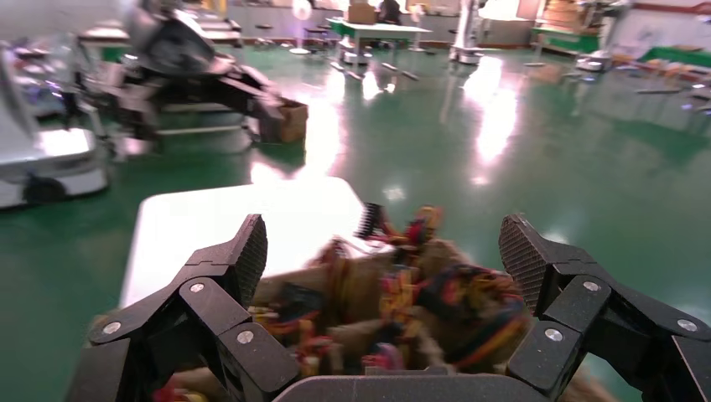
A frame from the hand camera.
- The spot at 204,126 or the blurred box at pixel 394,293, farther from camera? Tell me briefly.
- Probably the spot at 204,126.
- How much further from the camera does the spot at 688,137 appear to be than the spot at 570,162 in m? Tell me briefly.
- 0.86 metres farther.
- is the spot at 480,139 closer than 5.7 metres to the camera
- yes
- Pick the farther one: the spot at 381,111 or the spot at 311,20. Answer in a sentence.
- It would be the spot at 311,20.
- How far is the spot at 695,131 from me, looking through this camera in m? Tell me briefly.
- Roughly 4.43 metres from the viewpoint.
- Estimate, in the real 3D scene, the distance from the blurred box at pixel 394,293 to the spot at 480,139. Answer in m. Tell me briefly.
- Straight line: 3.56 metres.
